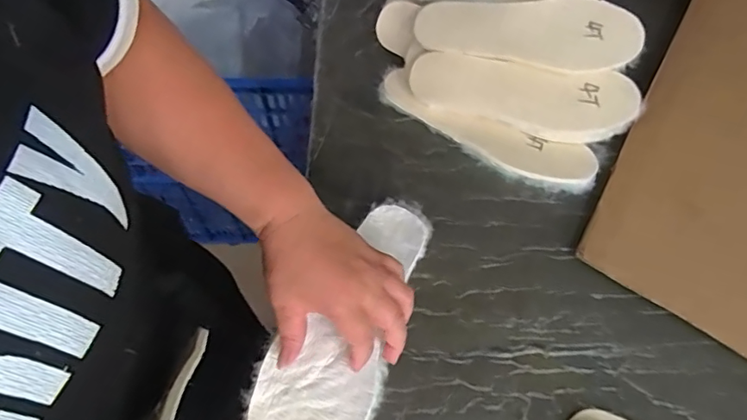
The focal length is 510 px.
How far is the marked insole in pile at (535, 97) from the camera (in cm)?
57.8
